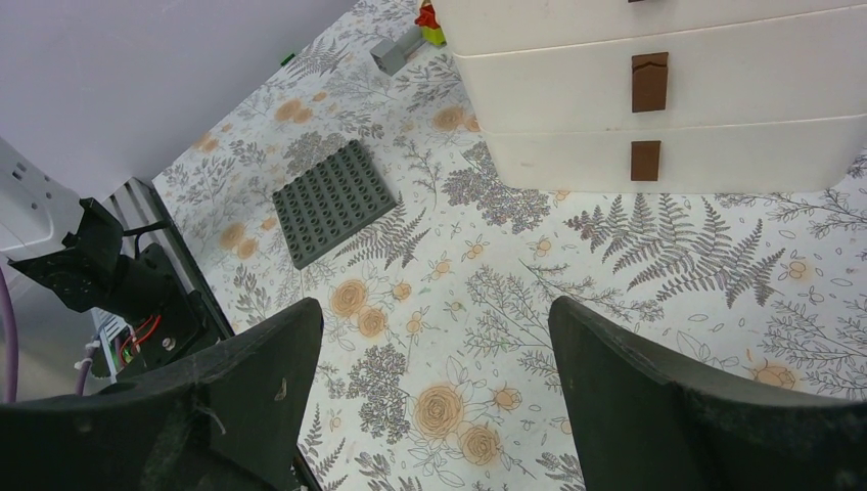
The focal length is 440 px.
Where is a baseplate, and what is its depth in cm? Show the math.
Position in the image: (335, 198)
Edge pixels: (283, 234), (376, 172)
Apparent size = √((376 − 283)² + (234 − 172)²) = 112 px
True size ≈ 12.7 cm
Depth = focal length × true size ÷ apparent size = 440 × 12.7 ÷ 112 = 49.9 cm
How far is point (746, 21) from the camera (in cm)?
23.5
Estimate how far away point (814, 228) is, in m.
0.314
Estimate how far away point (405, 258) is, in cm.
43.4
